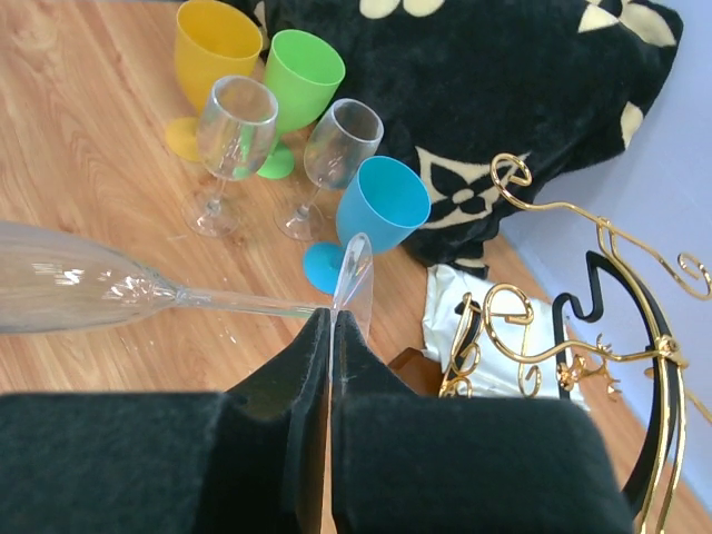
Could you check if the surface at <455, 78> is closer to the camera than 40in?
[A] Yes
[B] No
[A]
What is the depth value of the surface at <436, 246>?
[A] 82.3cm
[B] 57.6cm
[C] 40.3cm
[B]
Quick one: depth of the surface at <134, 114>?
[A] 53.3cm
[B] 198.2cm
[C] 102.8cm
[A]
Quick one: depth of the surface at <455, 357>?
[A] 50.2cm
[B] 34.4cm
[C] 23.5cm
[A]
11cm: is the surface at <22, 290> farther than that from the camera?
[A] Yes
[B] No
[A]
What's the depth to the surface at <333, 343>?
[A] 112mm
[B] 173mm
[A]
